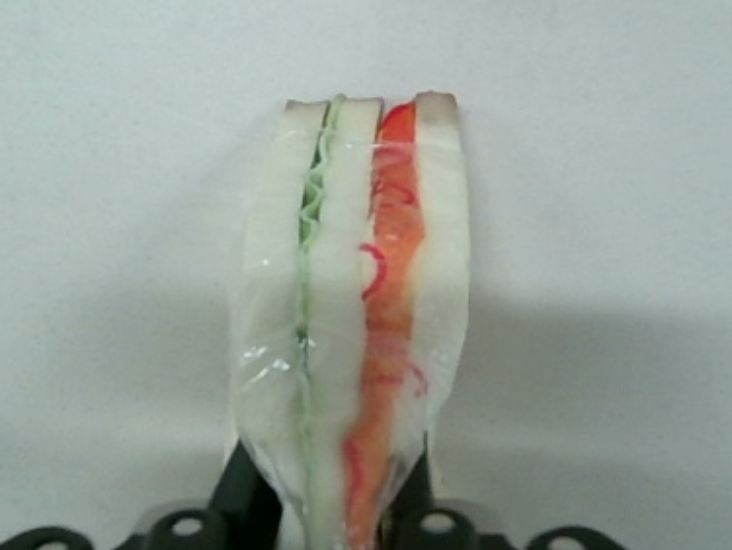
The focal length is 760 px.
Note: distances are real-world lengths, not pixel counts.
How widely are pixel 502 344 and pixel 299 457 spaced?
95 mm

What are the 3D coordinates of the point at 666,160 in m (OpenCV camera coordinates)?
(0.084, -0.032, 0.206)

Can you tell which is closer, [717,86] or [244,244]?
[244,244]

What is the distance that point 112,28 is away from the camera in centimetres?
19.9

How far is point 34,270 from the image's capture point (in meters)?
0.207

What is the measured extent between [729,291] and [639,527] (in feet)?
0.236

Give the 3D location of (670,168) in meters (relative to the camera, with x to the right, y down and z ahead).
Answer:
(0.085, -0.030, 0.206)

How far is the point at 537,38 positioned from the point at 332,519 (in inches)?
5.47

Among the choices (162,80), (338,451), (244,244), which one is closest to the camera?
(338,451)

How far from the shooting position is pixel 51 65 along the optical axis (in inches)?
7.89

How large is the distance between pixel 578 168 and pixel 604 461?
0.083m

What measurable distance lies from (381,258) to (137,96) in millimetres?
95

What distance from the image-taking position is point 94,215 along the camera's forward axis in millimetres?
205

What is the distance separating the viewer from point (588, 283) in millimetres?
209

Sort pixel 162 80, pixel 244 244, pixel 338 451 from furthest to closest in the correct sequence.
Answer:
pixel 162 80 > pixel 244 244 > pixel 338 451

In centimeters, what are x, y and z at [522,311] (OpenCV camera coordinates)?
(4.3, 1.0, 21.0)

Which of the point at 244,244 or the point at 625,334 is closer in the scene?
the point at 244,244

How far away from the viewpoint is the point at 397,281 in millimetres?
145

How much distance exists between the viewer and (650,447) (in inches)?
8.47

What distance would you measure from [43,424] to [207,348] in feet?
0.161

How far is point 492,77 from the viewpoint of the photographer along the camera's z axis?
0.202 m

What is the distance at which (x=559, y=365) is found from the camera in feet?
0.695
